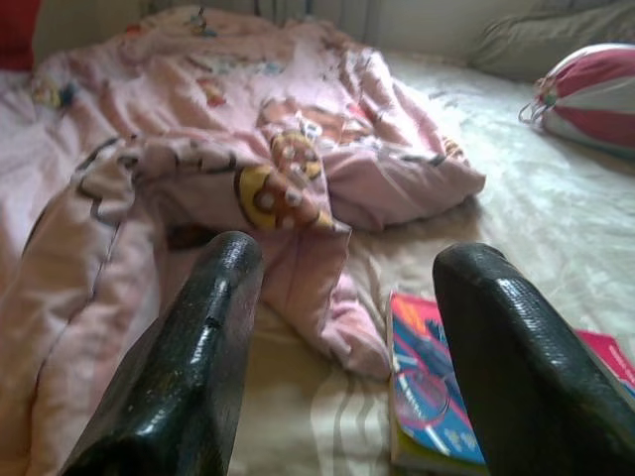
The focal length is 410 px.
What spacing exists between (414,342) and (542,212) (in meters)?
0.376

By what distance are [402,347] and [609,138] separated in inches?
31.54

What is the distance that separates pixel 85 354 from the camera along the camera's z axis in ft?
0.688

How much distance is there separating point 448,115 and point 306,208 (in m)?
0.715

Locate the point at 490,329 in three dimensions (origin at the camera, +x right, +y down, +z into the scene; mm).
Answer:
(30, 16, 71)

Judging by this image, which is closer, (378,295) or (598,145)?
(378,295)

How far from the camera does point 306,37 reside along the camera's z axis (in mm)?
1060

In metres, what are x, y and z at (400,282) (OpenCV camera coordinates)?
(0.077, 0.044, 0.398)

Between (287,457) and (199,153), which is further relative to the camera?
(199,153)

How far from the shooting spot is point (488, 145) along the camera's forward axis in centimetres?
78.2

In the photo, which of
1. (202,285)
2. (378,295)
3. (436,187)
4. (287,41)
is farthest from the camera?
(287,41)

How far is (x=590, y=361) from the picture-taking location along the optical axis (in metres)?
0.059

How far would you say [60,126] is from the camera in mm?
512

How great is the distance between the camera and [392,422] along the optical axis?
26.4 cm

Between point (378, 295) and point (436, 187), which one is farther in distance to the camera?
point (436, 187)

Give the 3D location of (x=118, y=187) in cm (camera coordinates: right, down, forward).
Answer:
(-13.1, -3.2, 25.5)

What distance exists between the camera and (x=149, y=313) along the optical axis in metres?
0.250

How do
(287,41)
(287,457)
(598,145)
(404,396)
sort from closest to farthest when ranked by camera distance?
(287,457)
(404,396)
(598,145)
(287,41)

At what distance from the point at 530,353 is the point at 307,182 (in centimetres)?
34.7

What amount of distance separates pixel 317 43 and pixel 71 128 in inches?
28.57

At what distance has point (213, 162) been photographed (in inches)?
11.51

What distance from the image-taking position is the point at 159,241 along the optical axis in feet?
0.924

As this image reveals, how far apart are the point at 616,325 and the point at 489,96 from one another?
2.836ft
